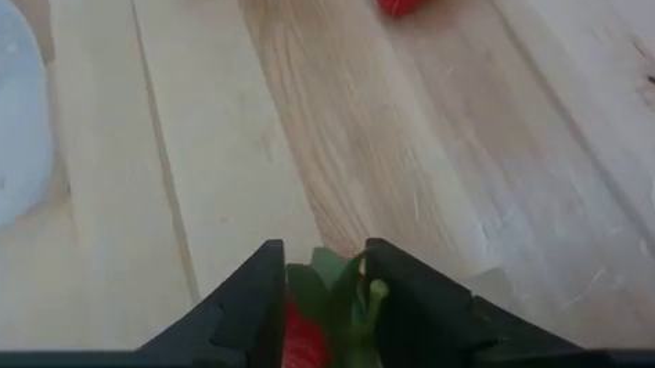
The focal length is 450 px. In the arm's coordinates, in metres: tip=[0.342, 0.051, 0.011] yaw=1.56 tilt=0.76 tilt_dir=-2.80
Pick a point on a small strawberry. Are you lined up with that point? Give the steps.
Small strawberry: at (315, 341)
Spot straight below the gripper: (335, 260)
Offset right in the picture ≈ -0.005 m
Offset up in the picture ≈ -0.020 m
Picture right, in the arm's axes = (cos(yaw), sin(yaw)) = (cos(1.56), sin(1.56)) = (0.011, 1.000)
Picture up, in the arm's axes = (-sin(yaw), cos(yaw)) = (-1.000, 0.011)
Move = offset right × picture right + offset up × picture up = -0.005 × (0.011, 1.000) + (-0.020) × (-1.000, 0.011) = (0.020, -0.005) m
Goal = tip + move = (0.342, 0.051) + (0.020, -0.005) = (0.362, 0.046) m
Length of the move = √(0.020² + (-0.005)²) = 0.021 m
Lined up (within 0.02 m)? 0.021 ≥ 0.02, so no
